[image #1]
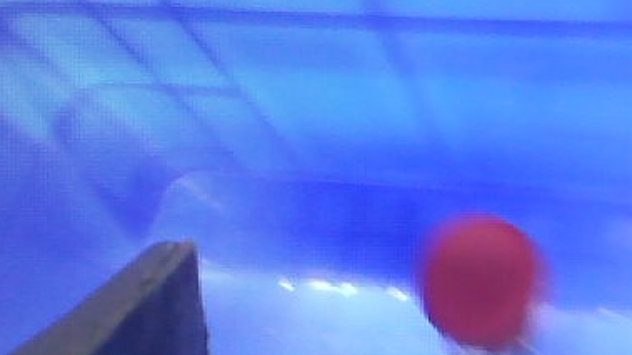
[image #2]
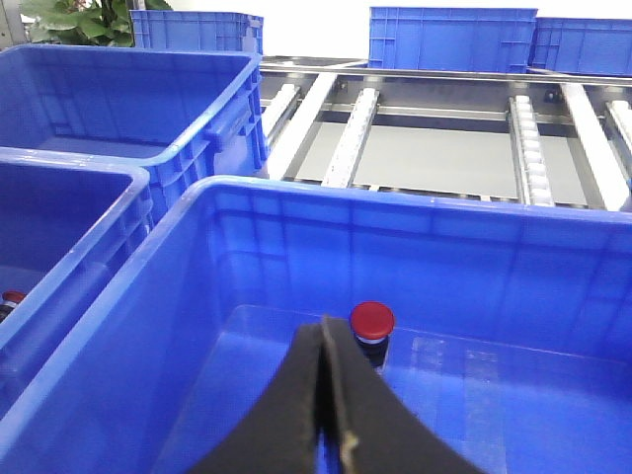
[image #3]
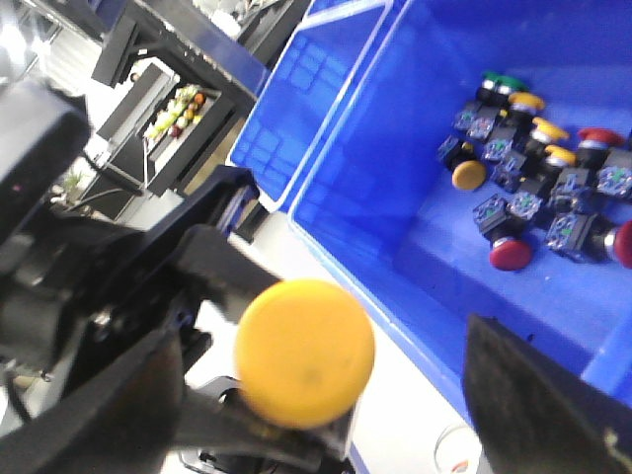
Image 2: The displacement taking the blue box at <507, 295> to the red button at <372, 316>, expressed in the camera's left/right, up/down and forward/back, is 4.8 inches to the left, 0.6 inches down and 0.5 inches back.
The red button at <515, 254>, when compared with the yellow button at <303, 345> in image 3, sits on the right.
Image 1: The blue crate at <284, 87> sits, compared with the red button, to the left in the photo.
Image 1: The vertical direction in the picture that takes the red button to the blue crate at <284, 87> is up.
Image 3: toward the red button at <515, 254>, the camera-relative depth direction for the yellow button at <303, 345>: farther
